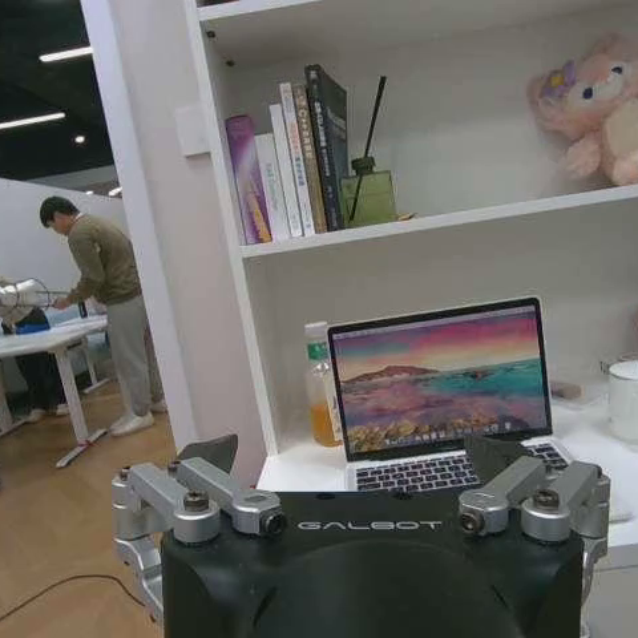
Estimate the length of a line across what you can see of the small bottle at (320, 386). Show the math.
Actual span ~ 20.4 cm
Opposite edges: (311, 323), (329, 445)
Apparent span = sqrt((329 - 311)**2 + (445 - 323)**2) = 123 px
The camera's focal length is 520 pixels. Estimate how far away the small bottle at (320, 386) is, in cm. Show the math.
Distance from the camera = focal length * actual span / apparent span = 520 * 20.4 / 123 = 86.2 cm
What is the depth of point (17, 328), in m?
3.742
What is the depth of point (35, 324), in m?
3.853
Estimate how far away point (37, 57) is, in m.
5.475
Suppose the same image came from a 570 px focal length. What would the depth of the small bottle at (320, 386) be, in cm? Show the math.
Distance from the camera = focal length * actual span / apparent span = 570 * 20.4 / 123 = 94.5 cm
